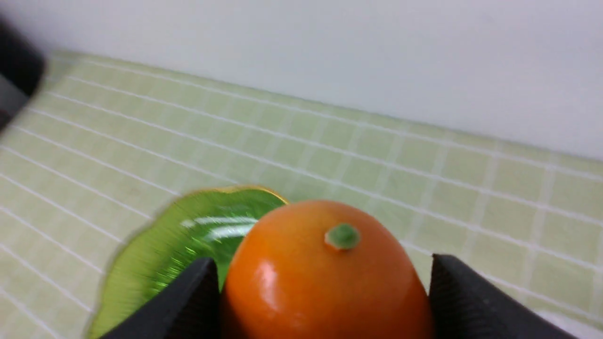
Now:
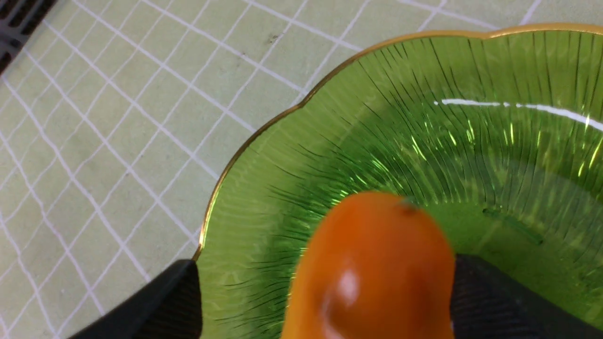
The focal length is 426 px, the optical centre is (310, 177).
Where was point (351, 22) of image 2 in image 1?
[184, 179]
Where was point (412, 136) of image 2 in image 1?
[207, 237]
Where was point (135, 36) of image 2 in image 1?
[45, 191]
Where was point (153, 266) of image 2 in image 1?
[66, 332]
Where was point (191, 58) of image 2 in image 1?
[87, 203]
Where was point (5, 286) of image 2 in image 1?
out of view
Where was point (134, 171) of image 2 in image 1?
[47, 278]
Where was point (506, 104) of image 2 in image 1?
[242, 215]
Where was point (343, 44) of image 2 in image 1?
[180, 190]
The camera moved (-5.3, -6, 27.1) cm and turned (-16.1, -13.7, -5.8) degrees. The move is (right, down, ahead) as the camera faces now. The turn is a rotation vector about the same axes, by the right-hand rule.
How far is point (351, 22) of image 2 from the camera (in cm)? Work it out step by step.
In image 1: (184, 179)
Lens distortion: small
With the camera's turn undone = (184, 179) rotated by (16.1, 13.7, 5.8) degrees = (293, 50)
Disparity in x = 293 - 351 = -58 px
Pixels from centre = 293 - 310 = -17 px
Depth = (focal length * move right - pixels from centre * move ahead) / disparity = (426 * (-5.3) - (-17) * 27.1) / (-58) = (-2257.8 - (-460.7)) / (-58) = -1797.1 / (-58) = 31.0 cm
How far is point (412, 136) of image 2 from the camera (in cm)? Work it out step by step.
In image 1: (207, 237)
Lens distortion: small
With the camera's turn undone = (207, 237) rotated by (16.1, 13.7, 5.8) degrees = (312, 111)
Disparity in x = 312 - 412 = -100 px
Pixels from centre = 312 - 310 = 2 px
Depth = (focal length * move right - pixels from centre * move ahead) / disparity = (426 * (-5.3) - 2 * 27.1) / (-100) = (-2257.8 - 54.2) / (-100) = -2312 / (-100) = 23.1 cm
